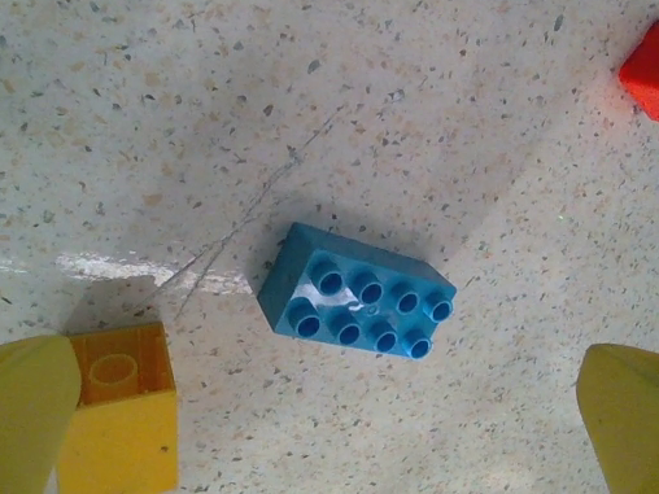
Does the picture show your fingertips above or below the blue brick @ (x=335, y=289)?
below
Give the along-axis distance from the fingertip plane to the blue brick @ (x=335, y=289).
0.057 metres
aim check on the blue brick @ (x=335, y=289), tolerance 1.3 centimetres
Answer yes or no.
no
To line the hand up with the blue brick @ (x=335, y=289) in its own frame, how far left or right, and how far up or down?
right by 0.003 metres, then down by 0.028 metres
